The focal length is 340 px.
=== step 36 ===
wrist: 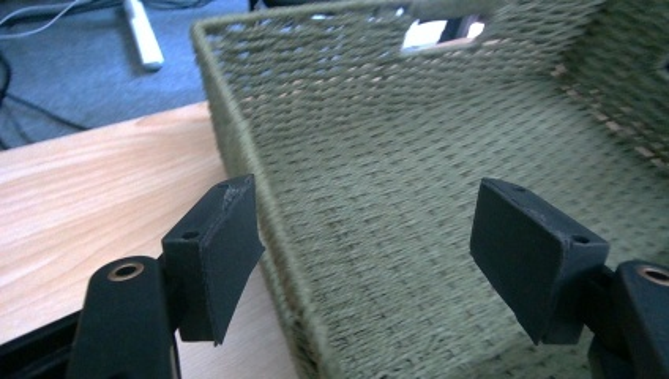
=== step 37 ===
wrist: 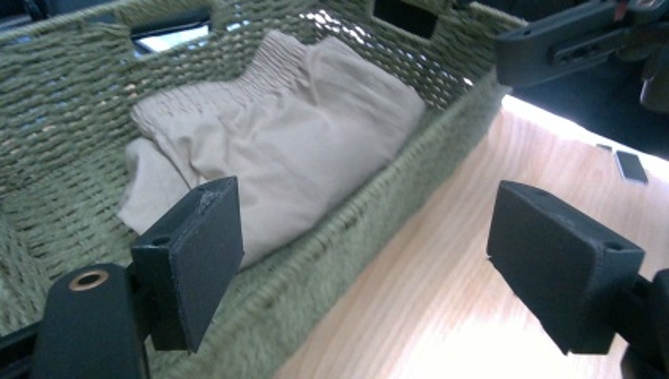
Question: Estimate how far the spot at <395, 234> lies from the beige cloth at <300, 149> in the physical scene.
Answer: roughly 108 millimetres

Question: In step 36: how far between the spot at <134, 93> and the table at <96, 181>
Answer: Best guess: 1127 millimetres.

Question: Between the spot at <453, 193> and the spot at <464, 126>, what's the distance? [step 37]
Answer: 91 millimetres or so.

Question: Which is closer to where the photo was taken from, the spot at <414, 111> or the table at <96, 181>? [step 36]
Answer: Closer: the table at <96, 181>

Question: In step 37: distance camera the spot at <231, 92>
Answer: The spot at <231, 92> sits about 328 millimetres away.

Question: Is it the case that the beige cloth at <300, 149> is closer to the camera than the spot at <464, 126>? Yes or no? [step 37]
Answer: No.

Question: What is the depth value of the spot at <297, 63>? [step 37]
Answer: Estimated at 343 millimetres.

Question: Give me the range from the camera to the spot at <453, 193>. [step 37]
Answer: The spot at <453, 193> sits about 315 millimetres away.

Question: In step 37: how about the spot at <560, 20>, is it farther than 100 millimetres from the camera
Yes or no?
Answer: Yes.

